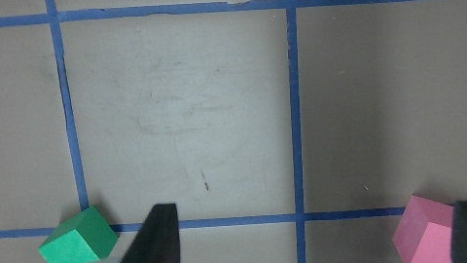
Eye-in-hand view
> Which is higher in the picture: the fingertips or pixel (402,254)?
the fingertips
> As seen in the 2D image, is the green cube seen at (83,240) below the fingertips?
yes
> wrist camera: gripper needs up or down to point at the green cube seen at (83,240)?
down
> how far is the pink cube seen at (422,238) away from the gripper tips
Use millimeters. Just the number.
337
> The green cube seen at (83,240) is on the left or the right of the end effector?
left
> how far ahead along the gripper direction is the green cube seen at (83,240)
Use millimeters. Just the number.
272
